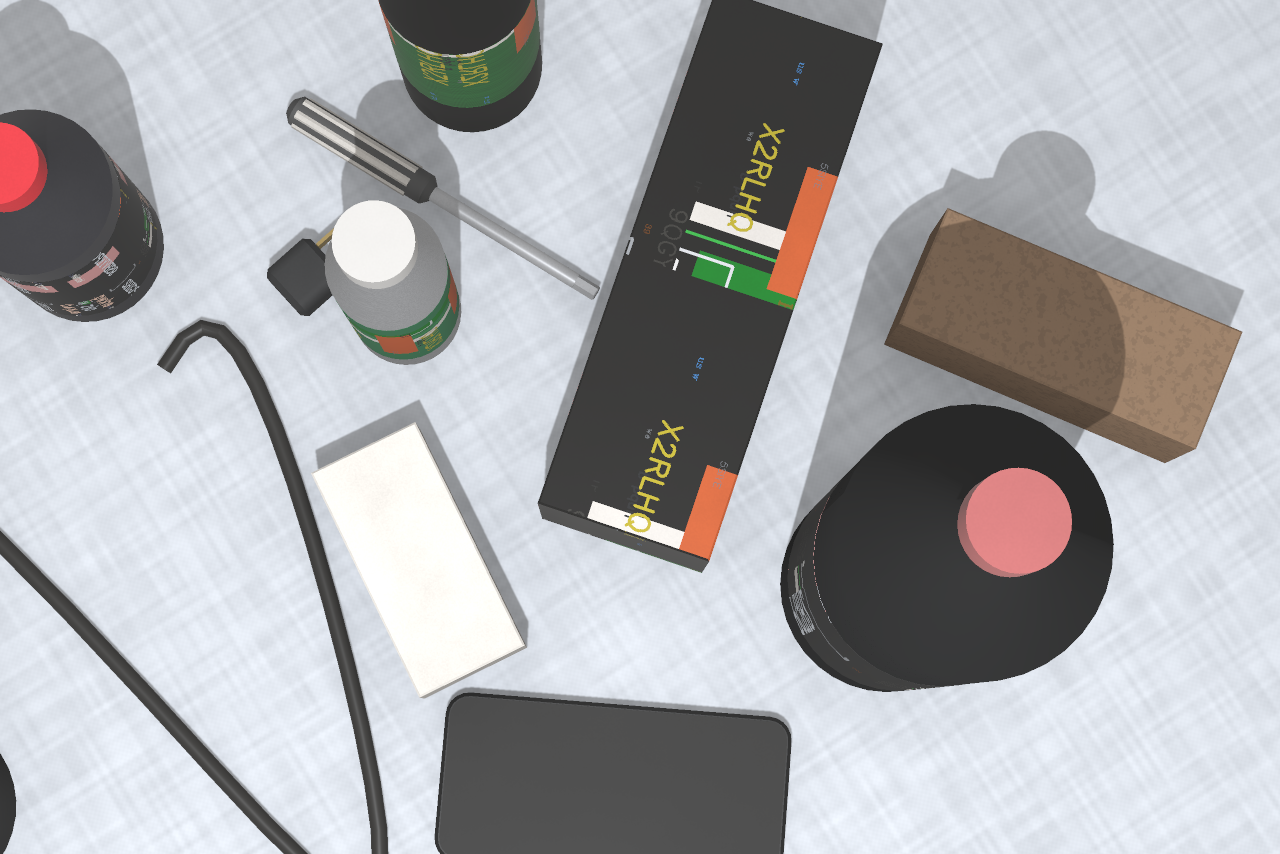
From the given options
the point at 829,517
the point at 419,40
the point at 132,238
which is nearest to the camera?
the point at 829,517

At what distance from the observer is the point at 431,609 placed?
36.52 inches

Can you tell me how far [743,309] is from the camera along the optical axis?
904 millimetres

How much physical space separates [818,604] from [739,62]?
231 mm

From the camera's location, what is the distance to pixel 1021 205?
982mm

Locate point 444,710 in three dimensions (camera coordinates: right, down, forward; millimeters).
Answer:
(-80, 117, 952)

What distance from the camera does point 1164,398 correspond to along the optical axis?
3.015 ft

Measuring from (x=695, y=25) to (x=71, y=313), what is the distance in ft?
0.947

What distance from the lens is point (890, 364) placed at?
97.3 cm

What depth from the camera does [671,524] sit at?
2.929 ft

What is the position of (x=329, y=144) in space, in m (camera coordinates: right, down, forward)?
(-0.130, -0.118, 0.970)

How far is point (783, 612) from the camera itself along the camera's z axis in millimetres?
959

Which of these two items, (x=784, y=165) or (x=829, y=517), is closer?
(x=829, y=517)

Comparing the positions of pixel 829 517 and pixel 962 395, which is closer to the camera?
pixel 829 517

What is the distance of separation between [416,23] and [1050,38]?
29.8cm

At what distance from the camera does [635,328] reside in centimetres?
90.2

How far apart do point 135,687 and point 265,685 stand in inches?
2.06
